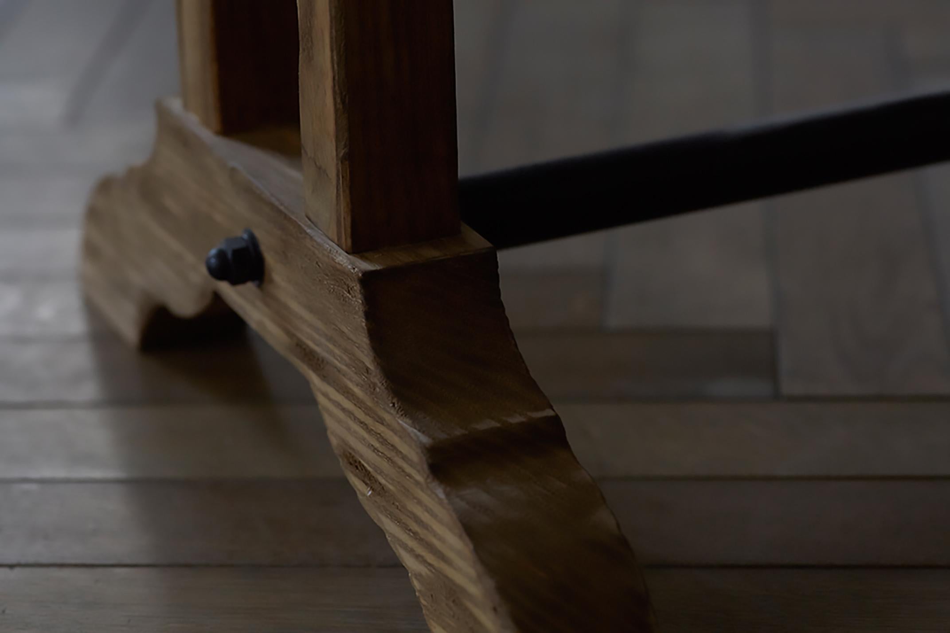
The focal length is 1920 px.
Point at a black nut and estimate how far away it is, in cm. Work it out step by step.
Pixel: (236, 260)
Edges: (204, 265), (262, 256)
Span in pixels = √((262 − 204)² + (265 − 256)²) = 59 px
Actual span ≈ 3.0 cm
Depth = focal length × actual span / span in pixels = 1920 × 3.0 / 59 = 97.6 cm
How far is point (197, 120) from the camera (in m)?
1.07
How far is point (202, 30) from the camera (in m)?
1.04
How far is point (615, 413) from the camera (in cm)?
111.1
